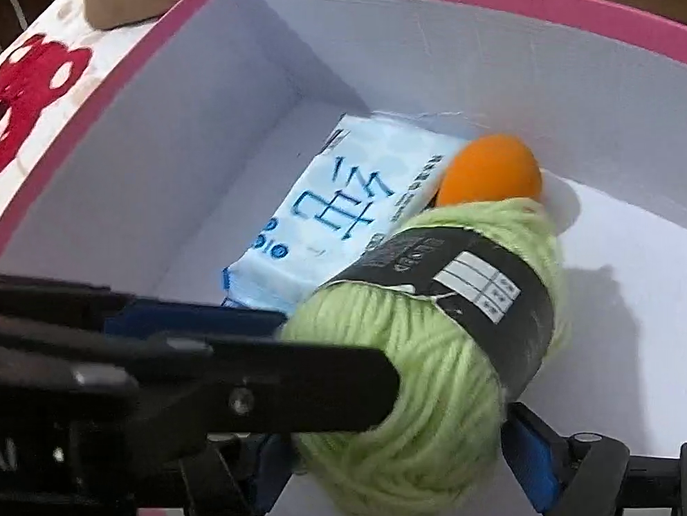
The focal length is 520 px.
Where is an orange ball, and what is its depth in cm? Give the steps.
Pixel: (495, 167)
Endpoints: (446, 171), (538, 165)
Apparent size = sqrt((538 - 446)^2 + (171 - 165)^2) = 92 px
Actual size ≈ 4.0 cm
Depth = focal length * actual size / apparent size = 520 * 4.0 / 92 = 22.6 cm
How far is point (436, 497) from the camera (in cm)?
11.2
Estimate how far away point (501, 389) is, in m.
0.11
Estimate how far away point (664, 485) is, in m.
0.08
